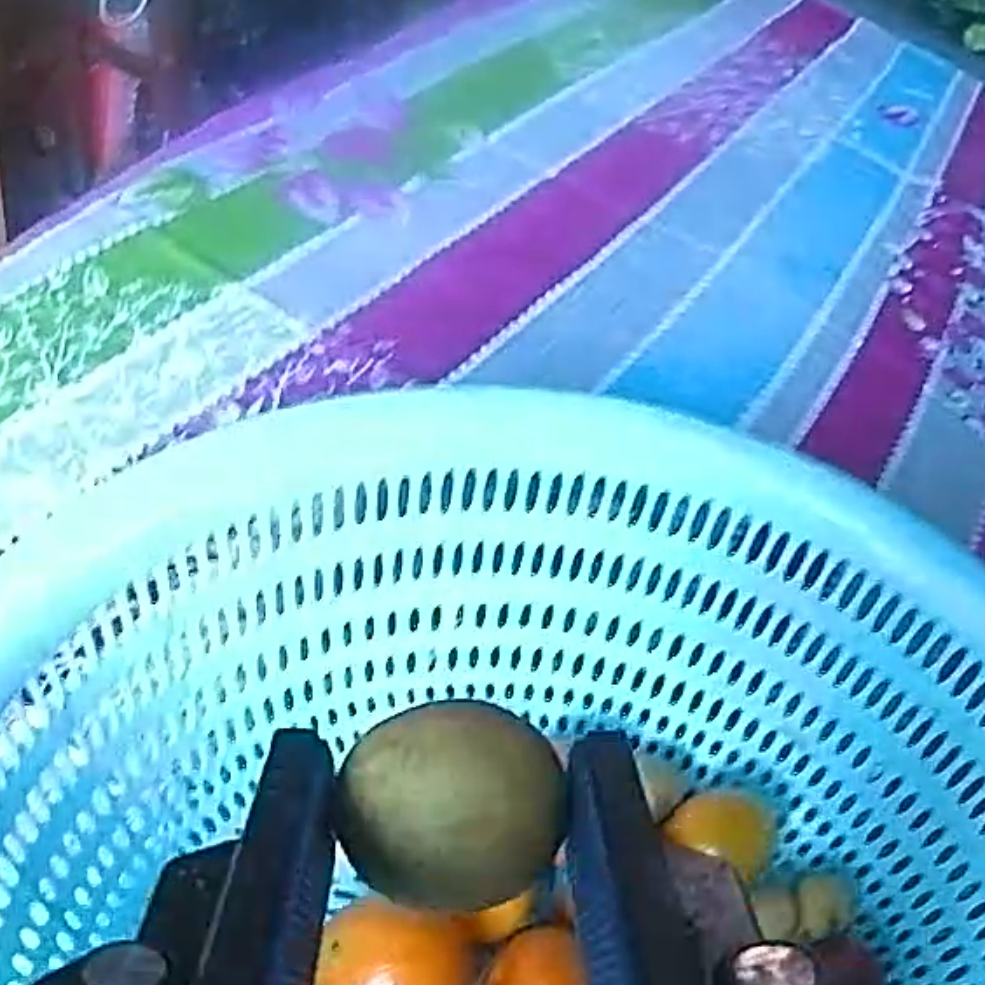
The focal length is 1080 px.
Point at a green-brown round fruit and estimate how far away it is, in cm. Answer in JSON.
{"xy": [454, 793], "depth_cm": 10.9}
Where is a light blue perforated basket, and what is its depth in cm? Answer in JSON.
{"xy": [465, 510], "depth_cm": 31.7}
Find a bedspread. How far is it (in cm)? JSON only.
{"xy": [669, 179], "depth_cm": 64.3}
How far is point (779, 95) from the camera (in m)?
0.770
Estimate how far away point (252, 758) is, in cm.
31.9
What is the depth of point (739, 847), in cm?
31.5
